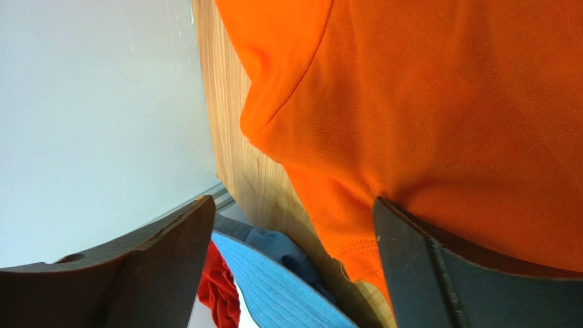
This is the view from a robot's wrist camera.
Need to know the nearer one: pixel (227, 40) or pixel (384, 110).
pixel (384, 110)
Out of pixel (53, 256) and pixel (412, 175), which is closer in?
pixel (412, 175)
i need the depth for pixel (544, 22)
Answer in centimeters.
about 6.8 centimetres
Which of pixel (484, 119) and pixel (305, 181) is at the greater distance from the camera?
pixel (305, 181)
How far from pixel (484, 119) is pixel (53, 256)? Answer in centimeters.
about 42.3 centimetres
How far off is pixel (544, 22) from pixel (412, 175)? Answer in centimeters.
about 6.1 centimetres
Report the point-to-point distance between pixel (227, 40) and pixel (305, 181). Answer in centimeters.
about 11.0 centimetres
